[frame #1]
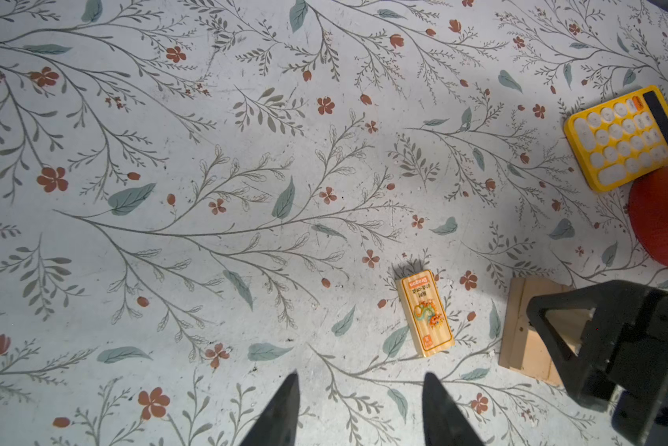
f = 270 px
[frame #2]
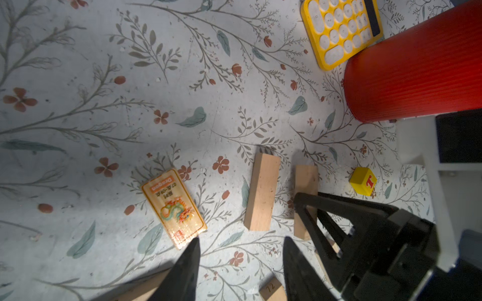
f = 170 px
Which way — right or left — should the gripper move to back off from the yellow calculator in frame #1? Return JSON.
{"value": "left"}
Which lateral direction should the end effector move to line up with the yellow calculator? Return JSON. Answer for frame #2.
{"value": "right"}
